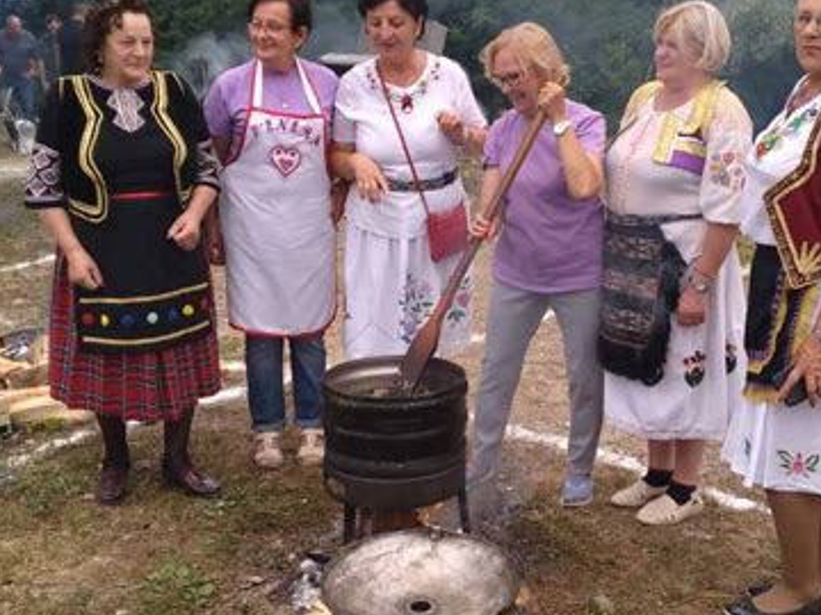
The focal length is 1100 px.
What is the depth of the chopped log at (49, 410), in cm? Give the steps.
Opposite edges: (9, 414), (92, 416)
Real span ~ 37.9 cm
Span in pixels = sqrt((92 - 9)**2 + (416 - 414)**2) = 83 px
Depth = focal length * real span / span in pixels = 1100 * 37.9 / 83 = 502.3 cm
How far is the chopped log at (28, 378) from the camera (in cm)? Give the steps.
Opposite edges: (7, 379), (47, 374)
Real span ~ 20.1 cm
Span in pixels = sqrt((47 - 7)**2 + (379 - 374)**2) = 40 px
Depth = focal length * real span / span in pixels = 1100 * 20.1 / 40 = 552.8 cm
